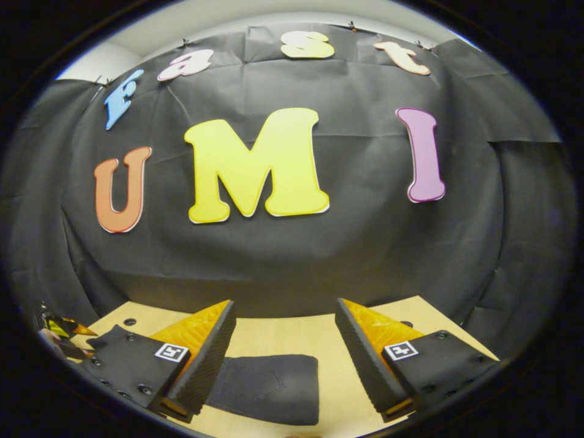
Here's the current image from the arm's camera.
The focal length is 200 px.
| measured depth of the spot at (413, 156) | 424 millimeters. |
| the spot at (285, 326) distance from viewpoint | 548 millimeters. |
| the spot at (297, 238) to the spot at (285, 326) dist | 359 millimeters. |
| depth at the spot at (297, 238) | 468 millimeters. |
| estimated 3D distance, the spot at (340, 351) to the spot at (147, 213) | 729 millimeters. |
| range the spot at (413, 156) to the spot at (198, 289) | 756 millimeters. |
